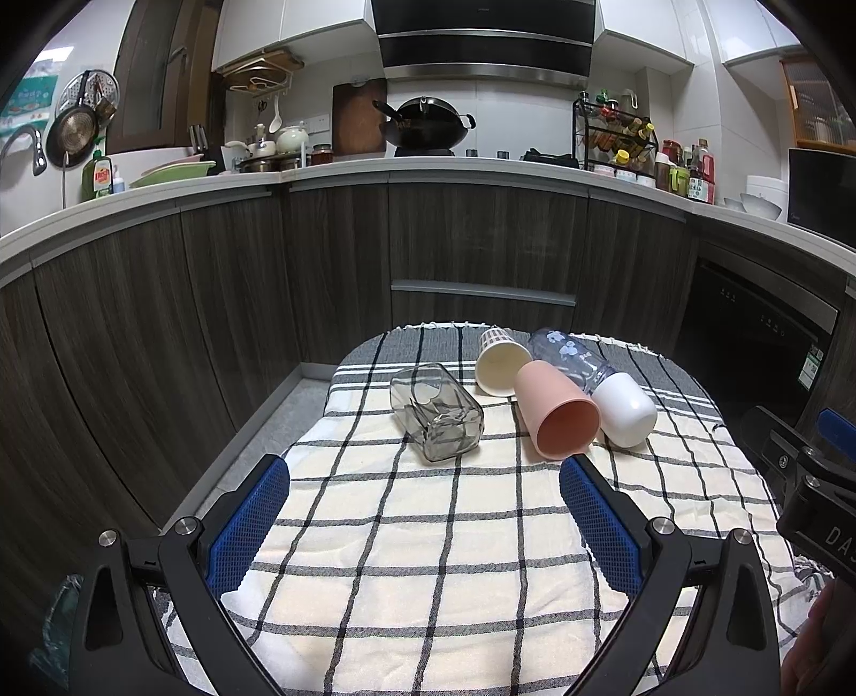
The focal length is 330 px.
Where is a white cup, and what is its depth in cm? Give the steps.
Pixel: (503, 356)
Opposite edges: (484, 391), (511, 337)
Size in pixels = √((511 − 484)² + (391 − 337)²) = 60 px
Physical size ≈ 7.5 cm
Depth = focal length × physical size ÷ size in pixels = 330 × 7.5 ÷ 60 = 41.2 cm
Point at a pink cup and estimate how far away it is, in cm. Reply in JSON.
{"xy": [563, 421], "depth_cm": 32.4}
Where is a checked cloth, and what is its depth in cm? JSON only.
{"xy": [399, 574], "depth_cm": 20.6}
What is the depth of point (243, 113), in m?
1.118
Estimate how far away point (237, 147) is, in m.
1.093
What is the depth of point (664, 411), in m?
0.364
